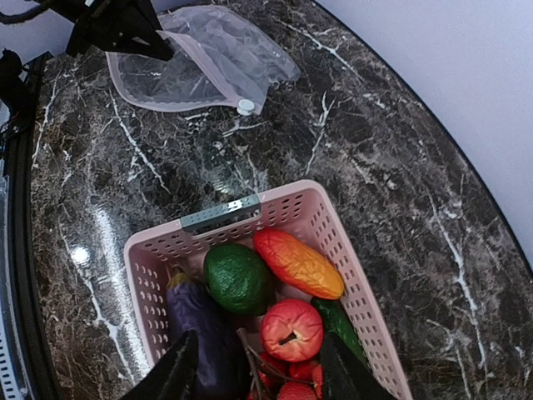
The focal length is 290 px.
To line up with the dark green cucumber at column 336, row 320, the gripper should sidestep right.
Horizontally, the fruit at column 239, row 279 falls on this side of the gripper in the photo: left
